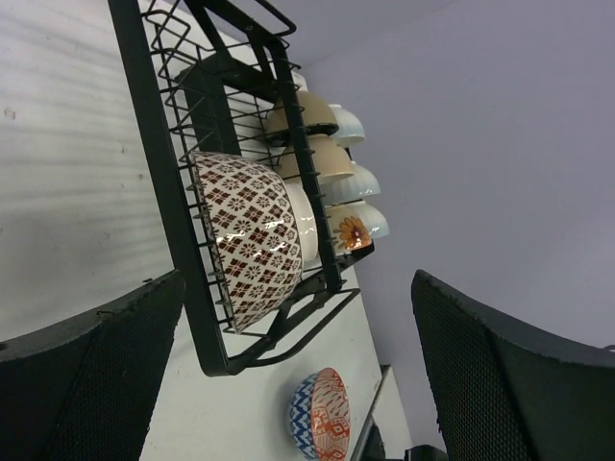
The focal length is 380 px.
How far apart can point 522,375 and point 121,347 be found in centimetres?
9.5

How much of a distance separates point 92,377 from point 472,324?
0.092 meters

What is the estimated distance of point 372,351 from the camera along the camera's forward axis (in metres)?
0.828

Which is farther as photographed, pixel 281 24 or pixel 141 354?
pixel 281 24

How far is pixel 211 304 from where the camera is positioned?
0.683ft

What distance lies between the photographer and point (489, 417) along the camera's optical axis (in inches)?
3.41

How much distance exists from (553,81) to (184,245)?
0.773 meters

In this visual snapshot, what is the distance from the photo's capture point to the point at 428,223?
2.715ft

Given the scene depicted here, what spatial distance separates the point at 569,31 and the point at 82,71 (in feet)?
2.582

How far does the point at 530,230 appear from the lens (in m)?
0.755

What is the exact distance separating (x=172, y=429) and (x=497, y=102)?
2.529 feet

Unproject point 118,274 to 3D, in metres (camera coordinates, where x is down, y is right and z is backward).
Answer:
(0.033, -0.159, -0.304)

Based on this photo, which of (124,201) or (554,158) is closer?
(124,201)

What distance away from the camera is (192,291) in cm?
20.7

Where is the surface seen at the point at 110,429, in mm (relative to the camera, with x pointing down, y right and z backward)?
(49, -51, -93)

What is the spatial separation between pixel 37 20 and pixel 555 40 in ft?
2.602

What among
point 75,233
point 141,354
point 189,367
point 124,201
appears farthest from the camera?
point 189,367

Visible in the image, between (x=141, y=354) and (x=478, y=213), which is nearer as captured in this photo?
(x=141, y=354)

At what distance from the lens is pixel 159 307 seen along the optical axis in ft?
0.399

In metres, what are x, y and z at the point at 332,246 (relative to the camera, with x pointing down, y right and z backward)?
(0.013, 0.019, -0.391)

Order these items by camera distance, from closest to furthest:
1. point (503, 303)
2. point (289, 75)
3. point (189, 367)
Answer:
1. point (189, 367)
2. point (289, 75)
3. point (503, 303)

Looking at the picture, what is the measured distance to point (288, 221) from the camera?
21.1 centimetres

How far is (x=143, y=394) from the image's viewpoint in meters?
0.111
